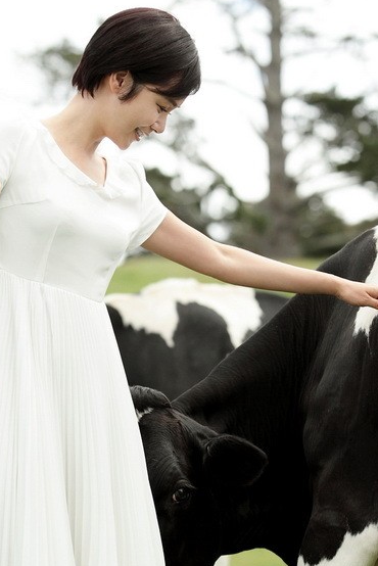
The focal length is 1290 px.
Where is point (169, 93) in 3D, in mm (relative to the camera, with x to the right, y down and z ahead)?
(-57, -545, 3742)

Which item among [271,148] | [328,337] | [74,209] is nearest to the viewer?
[74,209]

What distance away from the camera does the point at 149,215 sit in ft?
13.0

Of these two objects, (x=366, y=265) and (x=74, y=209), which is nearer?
(x=74, y=209)

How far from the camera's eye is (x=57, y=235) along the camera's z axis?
3.58m

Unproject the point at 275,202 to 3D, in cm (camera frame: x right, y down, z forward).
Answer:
(208, -193, 3117)

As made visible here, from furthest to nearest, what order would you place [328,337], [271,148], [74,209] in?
[271,148] → [328,337] → [74,209]

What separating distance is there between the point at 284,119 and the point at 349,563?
27.5 metres

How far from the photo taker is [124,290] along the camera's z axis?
82.8 feet

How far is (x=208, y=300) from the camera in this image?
8673 millimetres

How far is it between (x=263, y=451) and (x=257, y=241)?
2820cm

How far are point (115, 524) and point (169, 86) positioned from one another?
49.4 inches

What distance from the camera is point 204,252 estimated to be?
4.14 meters

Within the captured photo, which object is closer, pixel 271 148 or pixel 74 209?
pixel 74 209

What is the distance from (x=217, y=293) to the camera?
8.74 metres

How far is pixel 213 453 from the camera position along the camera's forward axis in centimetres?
414

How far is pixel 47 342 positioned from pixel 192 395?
1116 millimetres

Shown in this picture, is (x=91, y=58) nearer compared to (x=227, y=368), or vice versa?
(x=91, y=58)

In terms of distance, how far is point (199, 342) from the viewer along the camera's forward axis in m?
8.42

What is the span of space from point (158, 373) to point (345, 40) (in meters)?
22.8

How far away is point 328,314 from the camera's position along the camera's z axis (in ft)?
14.5

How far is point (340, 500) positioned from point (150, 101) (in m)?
1.31

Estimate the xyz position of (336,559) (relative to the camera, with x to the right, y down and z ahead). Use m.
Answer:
(0.44, 0.82, 3.82)
